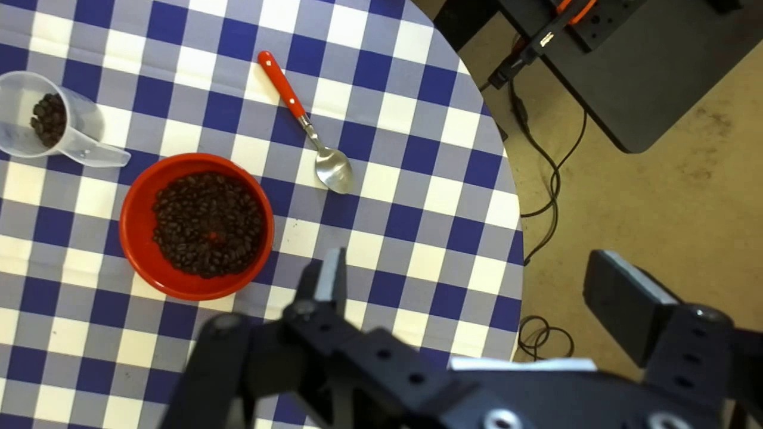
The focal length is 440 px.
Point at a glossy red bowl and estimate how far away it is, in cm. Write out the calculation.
Pixel: (135, 230)
Edges: (131, 185), (261, 268)
Apparent size = sqrt((261 - 131)^2 + (268 - 185)^2) = 154 px
Real size ≈ 16.1 cm
Depth = focal length * real size / apparent size = 440 * 16.1 / 154 = 46.0 cm
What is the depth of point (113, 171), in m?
0.513
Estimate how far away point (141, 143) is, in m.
0.512
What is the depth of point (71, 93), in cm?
45.3
